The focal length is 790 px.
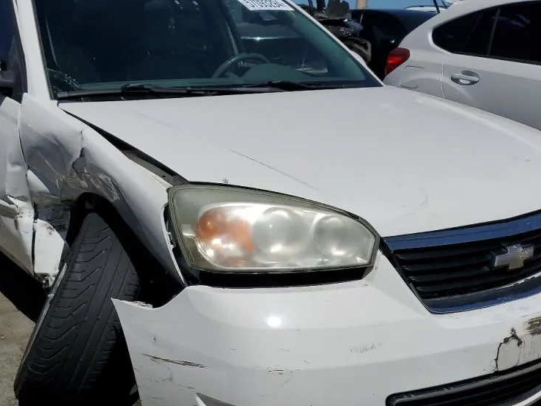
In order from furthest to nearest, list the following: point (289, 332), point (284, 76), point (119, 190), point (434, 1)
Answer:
point (434, 1) → point (284, 76) → point (119, 190) → point (289, 332)

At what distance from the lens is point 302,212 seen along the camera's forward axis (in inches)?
80.3

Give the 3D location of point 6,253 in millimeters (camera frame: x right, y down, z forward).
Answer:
(-1102, 213, 3253)

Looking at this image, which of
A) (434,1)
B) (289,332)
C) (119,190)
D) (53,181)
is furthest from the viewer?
(434,1)

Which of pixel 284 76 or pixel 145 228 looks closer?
pixel 145 228

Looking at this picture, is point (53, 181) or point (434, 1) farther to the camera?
point (434, 1)

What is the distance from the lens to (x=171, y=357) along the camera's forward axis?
201cm

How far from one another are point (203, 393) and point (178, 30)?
181 cm

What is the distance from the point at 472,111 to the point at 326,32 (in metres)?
0.95

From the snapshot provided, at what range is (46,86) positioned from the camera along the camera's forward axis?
2.77 metres

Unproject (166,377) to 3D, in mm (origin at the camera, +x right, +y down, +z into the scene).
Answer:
(-273, 460, 2044)

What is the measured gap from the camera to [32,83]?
110 inches

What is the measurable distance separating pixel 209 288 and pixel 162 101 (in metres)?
1.06

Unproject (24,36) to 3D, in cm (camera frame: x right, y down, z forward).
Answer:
(-93, -63, 297)

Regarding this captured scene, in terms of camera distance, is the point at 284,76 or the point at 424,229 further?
the point at 284,76

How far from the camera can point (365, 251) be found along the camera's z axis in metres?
2.02

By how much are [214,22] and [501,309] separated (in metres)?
1.95

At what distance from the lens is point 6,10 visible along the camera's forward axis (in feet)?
10.5

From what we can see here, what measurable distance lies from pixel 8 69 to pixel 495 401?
212 centimetres

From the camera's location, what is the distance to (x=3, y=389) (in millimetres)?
2888

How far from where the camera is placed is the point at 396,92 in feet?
11.2

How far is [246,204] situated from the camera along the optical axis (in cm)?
203

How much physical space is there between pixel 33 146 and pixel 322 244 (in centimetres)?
123
